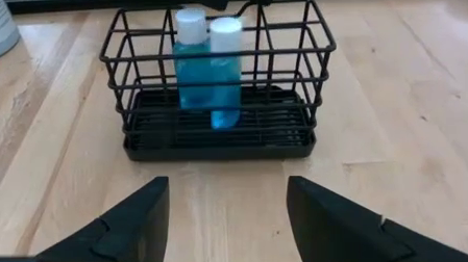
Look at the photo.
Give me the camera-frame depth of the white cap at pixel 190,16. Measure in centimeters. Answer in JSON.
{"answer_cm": 24.1}
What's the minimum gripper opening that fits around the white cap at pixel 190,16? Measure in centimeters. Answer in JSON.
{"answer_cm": 2.0}
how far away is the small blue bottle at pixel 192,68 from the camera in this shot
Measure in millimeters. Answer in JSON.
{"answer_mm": 240}
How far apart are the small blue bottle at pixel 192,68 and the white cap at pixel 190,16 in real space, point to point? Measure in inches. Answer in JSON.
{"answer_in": 1.5}
